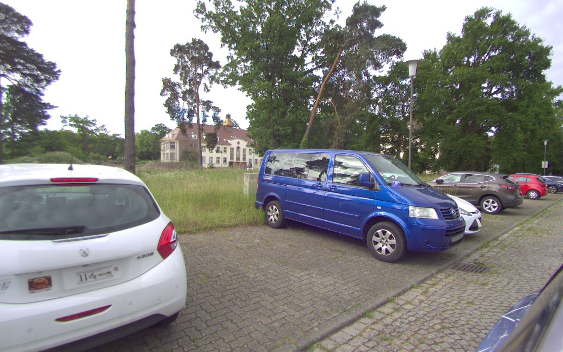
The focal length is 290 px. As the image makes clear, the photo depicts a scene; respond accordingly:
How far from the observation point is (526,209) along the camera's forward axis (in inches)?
503

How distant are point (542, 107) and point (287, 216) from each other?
5034 centimetres

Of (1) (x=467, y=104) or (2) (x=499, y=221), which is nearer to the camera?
(2) (x=499, y=221)

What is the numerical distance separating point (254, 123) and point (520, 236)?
1405 inches

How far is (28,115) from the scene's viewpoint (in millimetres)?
34364

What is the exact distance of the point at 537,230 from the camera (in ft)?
26.6

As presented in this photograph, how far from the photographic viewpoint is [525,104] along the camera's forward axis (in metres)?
41.7

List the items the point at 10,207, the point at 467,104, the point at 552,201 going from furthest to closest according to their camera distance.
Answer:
the point at 467,104, the point at 552,201, the point at 10,207

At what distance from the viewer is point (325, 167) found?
19.9 feet

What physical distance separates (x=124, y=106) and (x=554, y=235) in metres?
16.4

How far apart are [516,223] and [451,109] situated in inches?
1849

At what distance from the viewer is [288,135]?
40024 millimetres

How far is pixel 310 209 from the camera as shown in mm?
6336

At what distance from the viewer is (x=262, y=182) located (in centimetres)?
768

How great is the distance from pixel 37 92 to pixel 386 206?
45.9 m

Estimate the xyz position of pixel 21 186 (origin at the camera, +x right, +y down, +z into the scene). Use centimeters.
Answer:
(-191, 10, 217)

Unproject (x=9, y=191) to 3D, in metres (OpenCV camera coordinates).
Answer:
(-1.88, 0.12, 2.04)

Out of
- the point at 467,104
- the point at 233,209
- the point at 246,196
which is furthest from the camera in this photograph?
the point at 467,104

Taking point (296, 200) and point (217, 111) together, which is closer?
point (296, 200)

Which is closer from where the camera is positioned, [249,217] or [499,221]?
[249,217]

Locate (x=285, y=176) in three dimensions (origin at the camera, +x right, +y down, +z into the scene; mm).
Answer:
(181, 88, 7048)

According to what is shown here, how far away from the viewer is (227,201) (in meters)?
8.68

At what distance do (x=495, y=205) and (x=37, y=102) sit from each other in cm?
4615
